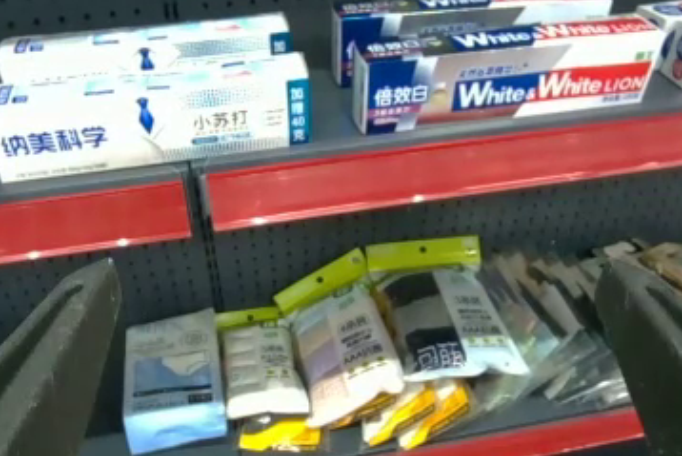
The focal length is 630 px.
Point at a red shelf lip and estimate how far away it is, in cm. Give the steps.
Location: (284, 191)
Edges: (561, 129), (568, 180)
Apparent span = √((568 − 561)² + (180 − 129)²) = 51 px
Physical span ≈ 3.8 cm
Depth = focal length × physical span ÷ apparent span = 630 × 3.8 ÷ 51 = 46.9 cm
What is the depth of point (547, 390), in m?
0.761
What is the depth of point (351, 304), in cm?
79.8
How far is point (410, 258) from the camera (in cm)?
84.5
